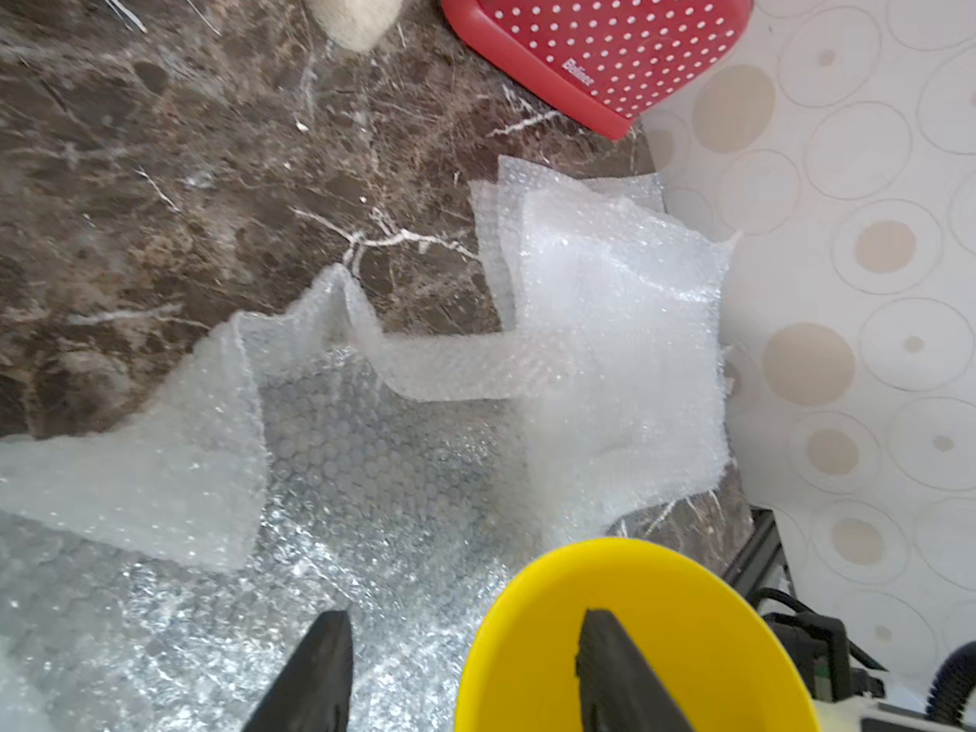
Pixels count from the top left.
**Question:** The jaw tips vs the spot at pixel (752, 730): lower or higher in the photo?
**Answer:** higher

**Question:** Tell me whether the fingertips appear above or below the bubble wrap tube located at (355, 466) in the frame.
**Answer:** below

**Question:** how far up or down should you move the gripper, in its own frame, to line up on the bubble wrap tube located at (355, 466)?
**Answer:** 117 millimeters down

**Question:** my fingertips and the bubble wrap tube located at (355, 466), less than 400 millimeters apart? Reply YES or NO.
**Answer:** YES

